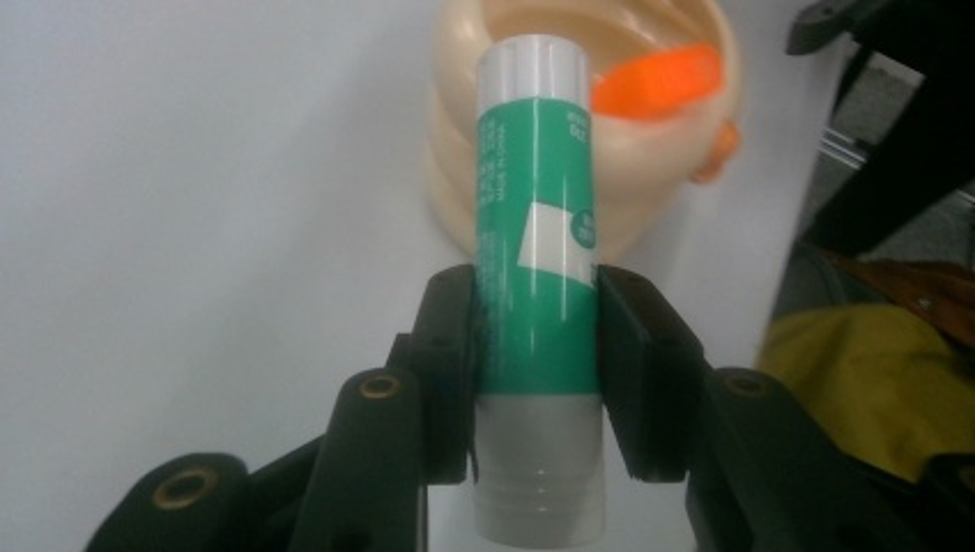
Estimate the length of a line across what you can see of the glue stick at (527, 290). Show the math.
True span ≈ 1.9 cm
Edges: (479, 290), (594, 290)
Apparent span = 594 - 479 = 115 px
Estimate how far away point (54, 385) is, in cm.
17.9
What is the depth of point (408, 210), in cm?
22.7
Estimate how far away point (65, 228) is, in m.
0.20
